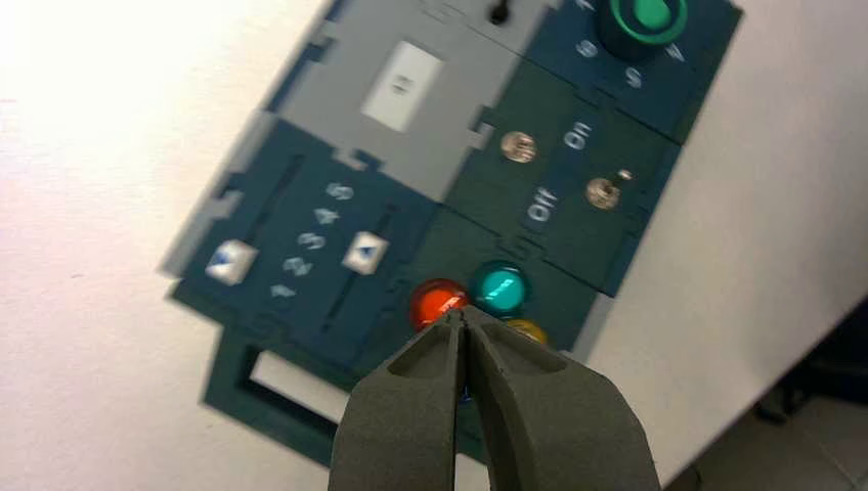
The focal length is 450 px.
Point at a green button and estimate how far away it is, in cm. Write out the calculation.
Location: (502, 291)
Edges: (481, 286), (524, 295)
Span in the image = √((524 − 481)² + (295 − 286)²) = 44 px
True span ≈ 2.3 cm
Depth = focal length × true span ÷ span in the image = 450 × 2.3 ÷ 44 = 23.5 cm
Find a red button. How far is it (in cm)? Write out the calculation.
Location: (438, 296)
Edges: (410, 313), (459, 285)
Span in the image = √((459 − 410)² + (313 − 285)²) = 56 px
True span ≈ 2.9 cm
Depth = focal length × true span ÷ span in the image = 450 × 2.9 ÷ 56 = 23.3 cm
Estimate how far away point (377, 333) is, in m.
0.23
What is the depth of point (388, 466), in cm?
6.6
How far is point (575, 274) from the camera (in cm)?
24.4
